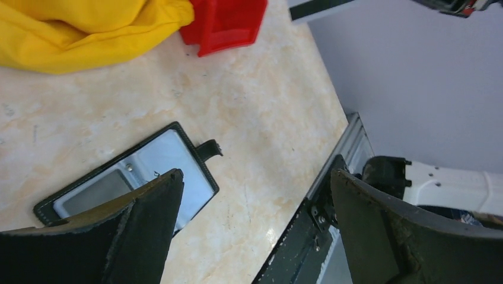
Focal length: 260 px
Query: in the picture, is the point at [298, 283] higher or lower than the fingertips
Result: lower
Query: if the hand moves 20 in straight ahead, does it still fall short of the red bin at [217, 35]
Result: no
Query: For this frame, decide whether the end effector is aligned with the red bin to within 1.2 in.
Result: no
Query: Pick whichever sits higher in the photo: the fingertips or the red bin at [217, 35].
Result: the red bin at [217, 35]
